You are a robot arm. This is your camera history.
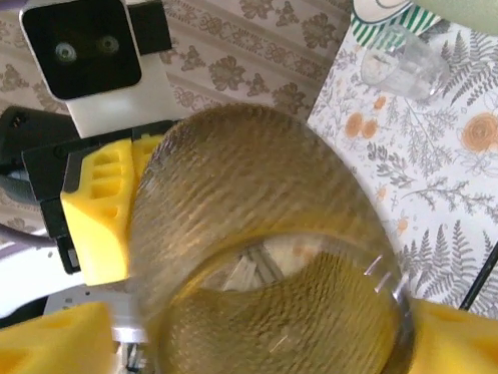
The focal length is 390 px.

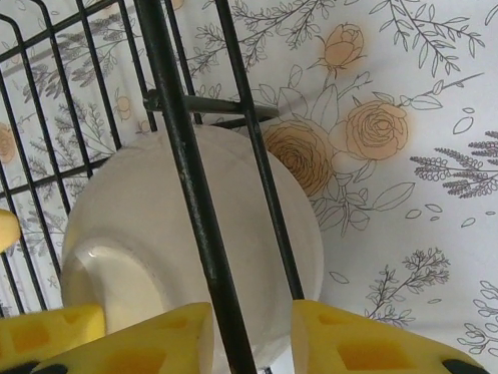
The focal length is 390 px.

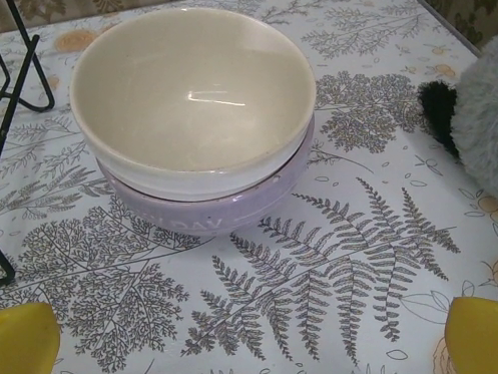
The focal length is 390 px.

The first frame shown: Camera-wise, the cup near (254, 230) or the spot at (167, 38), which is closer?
The cup near (254, 230)
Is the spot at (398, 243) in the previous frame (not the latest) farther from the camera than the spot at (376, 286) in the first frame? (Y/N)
Y
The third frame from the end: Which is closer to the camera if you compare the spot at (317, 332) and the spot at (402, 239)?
The spot at (317, 332)
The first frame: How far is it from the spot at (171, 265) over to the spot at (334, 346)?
Approx. 3.7 cm
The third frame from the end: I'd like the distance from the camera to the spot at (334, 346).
Approx. 7.9 cm
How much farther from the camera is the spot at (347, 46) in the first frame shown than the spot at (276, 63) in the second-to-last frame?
48.3 cm
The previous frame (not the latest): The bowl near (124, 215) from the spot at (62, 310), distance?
Approx. 3.6 cm
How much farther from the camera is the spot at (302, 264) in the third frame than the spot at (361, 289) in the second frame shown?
3.0 cm
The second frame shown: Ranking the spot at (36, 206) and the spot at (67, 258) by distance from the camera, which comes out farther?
The spot at (36, 206)
